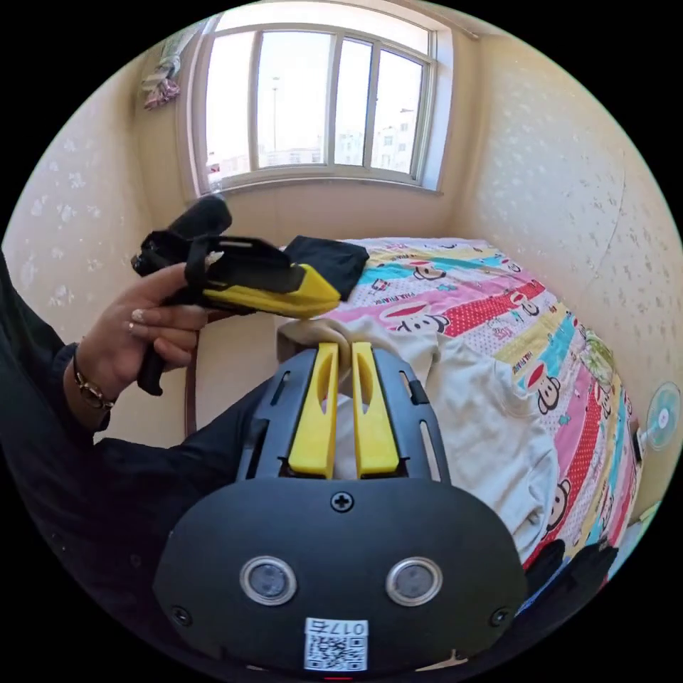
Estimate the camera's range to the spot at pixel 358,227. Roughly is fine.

Roughly 1.4 m.

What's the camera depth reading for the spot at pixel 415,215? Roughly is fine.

The depth is 1.5 m.

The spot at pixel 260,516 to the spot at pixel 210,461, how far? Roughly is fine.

I'd say 0.4 m.

